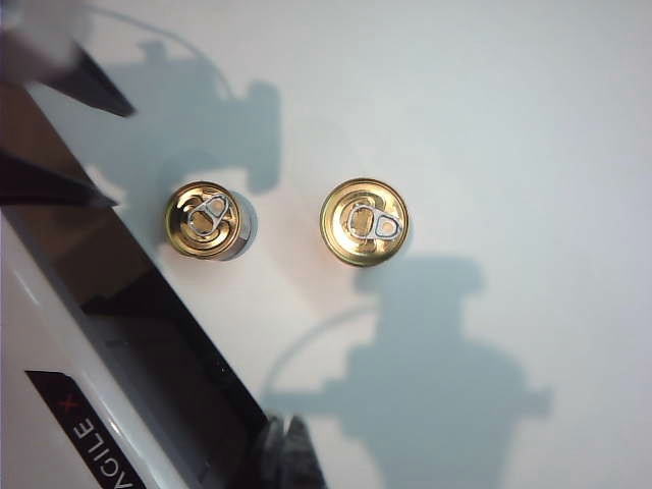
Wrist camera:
Q1. Guess how far the surface at (238, 338) is from the lens.
(1) 13.7 inches
(2) 6.4 inches
(3) 3.0 inches
A1. 1

Q2. Estimate how far the surface at (547, 200) lies from the surface at (626, 312) in the physical scene.
(1) 3.9 inches
(2) 2.4 inches
(3) 10.1 inches
(4) 6.3 inches
A2. 1

Q3. Estimate how far from the lens the surface at (480, 293) is.
(1) 6.7 inches
(2) 13.5 inches
A3. 2

Q4. What distance separates the surface at (506, 184) from the camera?
(1) 25.7 inches
(2) 13.7 inches
(3) 48.3 inches
(4) 7.3 inches
A4. 2

Q5. From where this photo was taken, how far away is the surface at (608, 112)?
(1) 3.0 inches
(2) 13.7 inches
(3) 1.4 inches
(4) 6.4 inches
A5. 2

Q6. camera to the surface at (547, 200) distance pls
(1) 13.6 inches
(2) 27.4 inches
A6. 1

Q7. distance from the surface at (608, 112) to the surface at (480, 293)?
(1) 6.5 inches
(2) 9.5 inches
A7. 1

